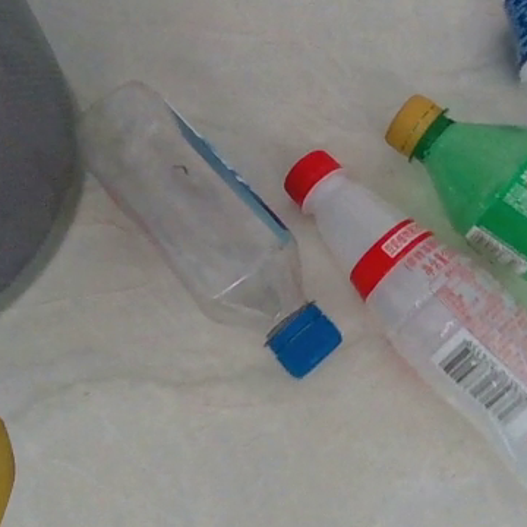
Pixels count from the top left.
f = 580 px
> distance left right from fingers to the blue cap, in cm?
Right 1.5 cm
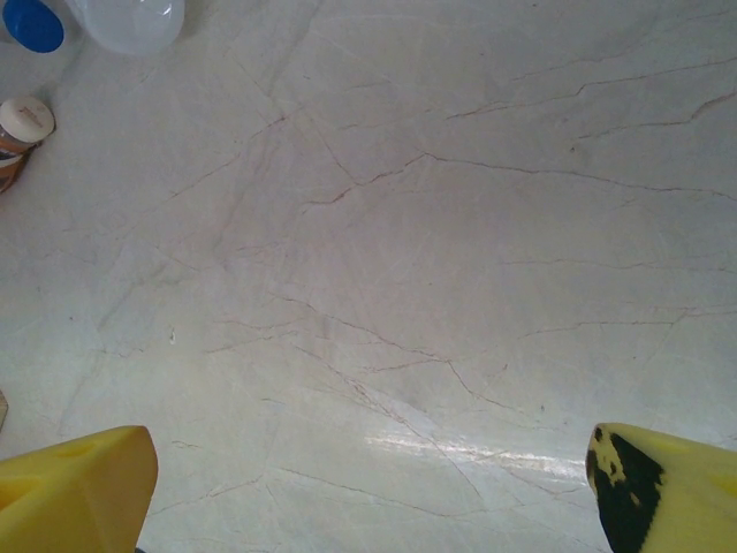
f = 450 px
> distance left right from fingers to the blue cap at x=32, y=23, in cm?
Left 21.8 cm
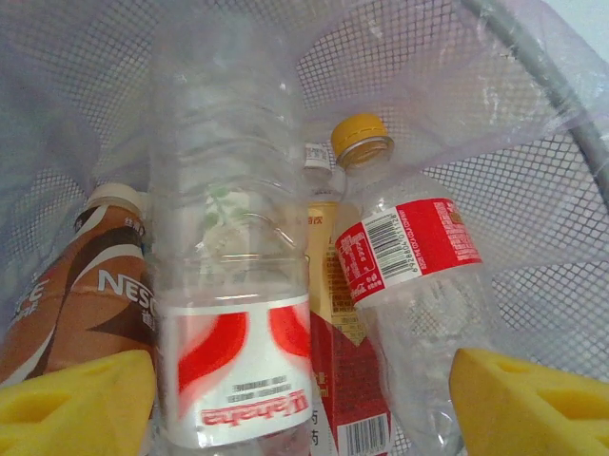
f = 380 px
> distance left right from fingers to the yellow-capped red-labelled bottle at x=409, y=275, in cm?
Right 4.4 cm
